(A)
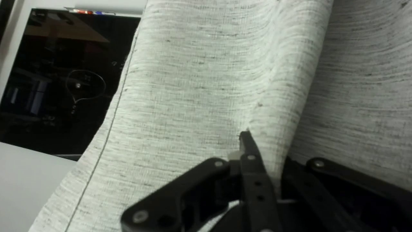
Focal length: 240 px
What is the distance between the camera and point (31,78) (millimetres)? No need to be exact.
1594 mm

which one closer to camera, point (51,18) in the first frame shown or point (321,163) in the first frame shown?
point (321,163) in the first frame shown

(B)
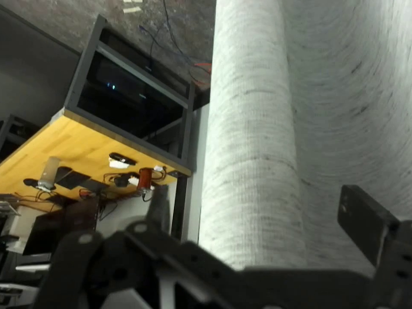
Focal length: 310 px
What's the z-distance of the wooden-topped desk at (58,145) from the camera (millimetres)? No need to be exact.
1981 mm

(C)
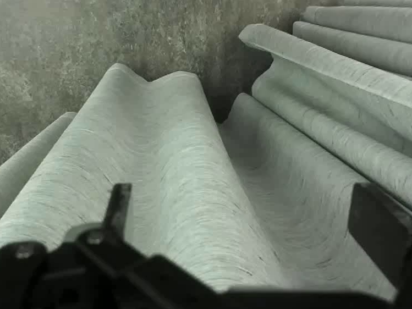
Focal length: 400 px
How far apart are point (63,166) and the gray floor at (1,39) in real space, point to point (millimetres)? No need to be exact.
1162 mm

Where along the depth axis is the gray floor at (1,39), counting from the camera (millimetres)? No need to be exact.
1428 mm

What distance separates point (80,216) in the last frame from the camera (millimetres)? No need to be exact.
452 mm

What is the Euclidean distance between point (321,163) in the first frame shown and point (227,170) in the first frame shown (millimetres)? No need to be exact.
47 mm

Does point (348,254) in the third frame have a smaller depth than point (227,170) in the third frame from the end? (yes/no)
no

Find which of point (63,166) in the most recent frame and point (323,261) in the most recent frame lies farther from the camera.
point (323,261) in the most recent frame

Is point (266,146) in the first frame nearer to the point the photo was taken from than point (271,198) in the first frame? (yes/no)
no

